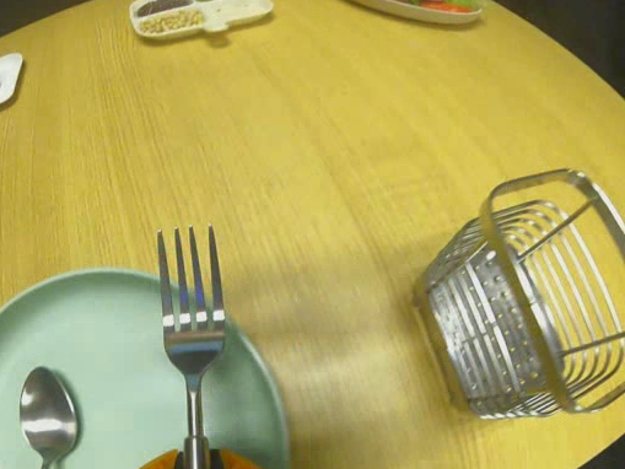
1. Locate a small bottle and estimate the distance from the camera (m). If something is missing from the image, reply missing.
missing
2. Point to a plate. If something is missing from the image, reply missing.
(120, 357)
